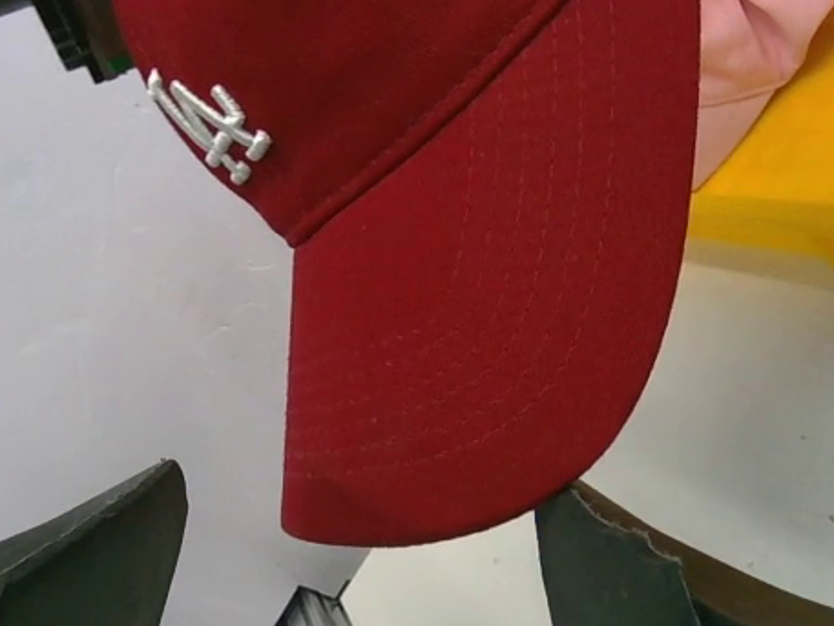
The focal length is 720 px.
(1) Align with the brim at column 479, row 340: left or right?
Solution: Confirmed: right.
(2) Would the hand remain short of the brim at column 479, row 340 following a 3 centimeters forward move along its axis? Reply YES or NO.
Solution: NO
